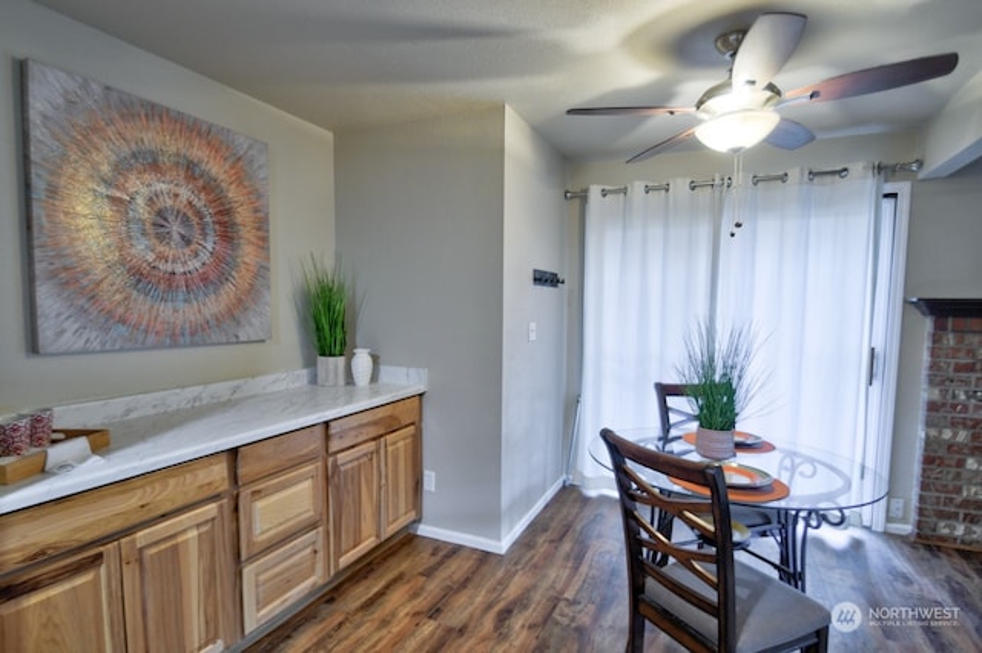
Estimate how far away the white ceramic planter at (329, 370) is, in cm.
262.9
